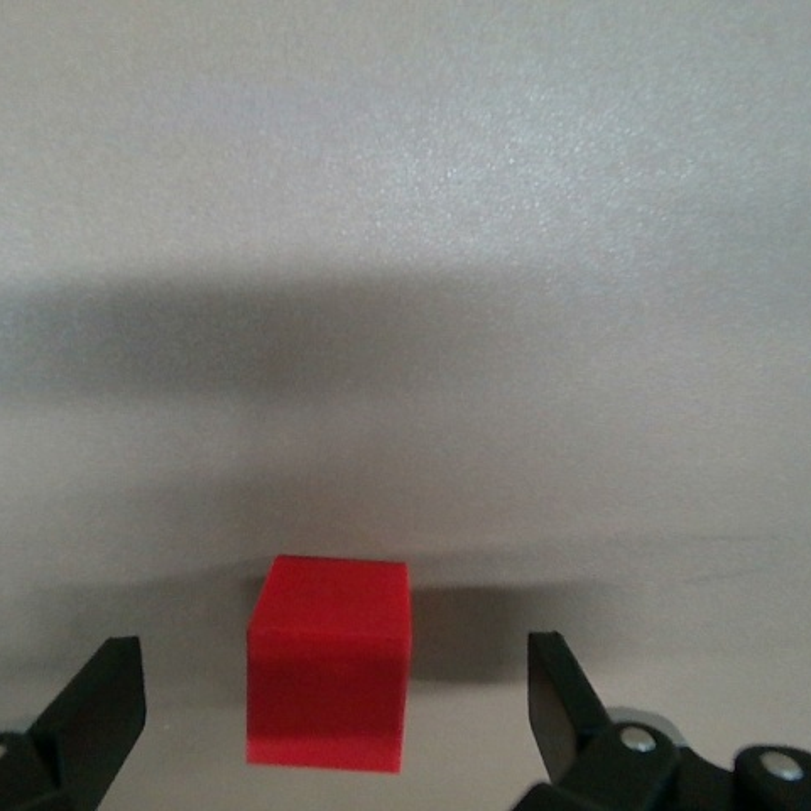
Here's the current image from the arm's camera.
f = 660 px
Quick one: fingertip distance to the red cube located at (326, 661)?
around 30mm
